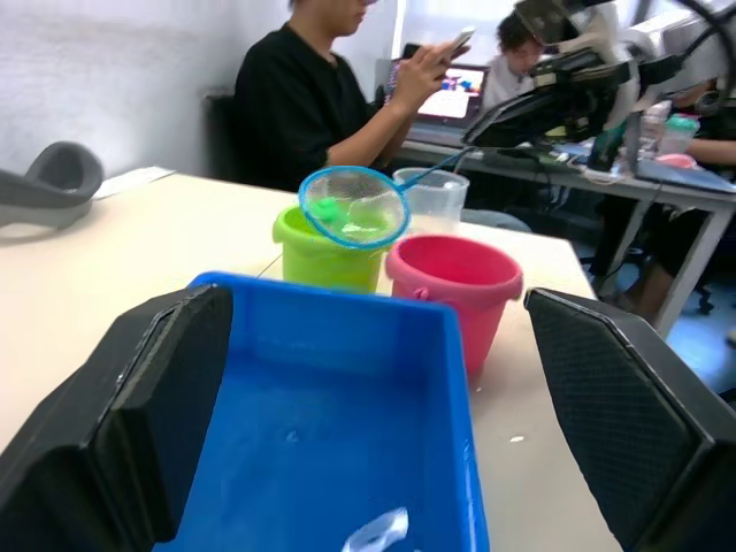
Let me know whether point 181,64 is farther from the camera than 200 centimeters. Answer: no
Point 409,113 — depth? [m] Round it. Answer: 0.95
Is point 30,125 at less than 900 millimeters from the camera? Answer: yes
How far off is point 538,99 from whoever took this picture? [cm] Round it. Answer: 31
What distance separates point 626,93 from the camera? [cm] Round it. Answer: 31
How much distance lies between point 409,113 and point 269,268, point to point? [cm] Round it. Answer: 59
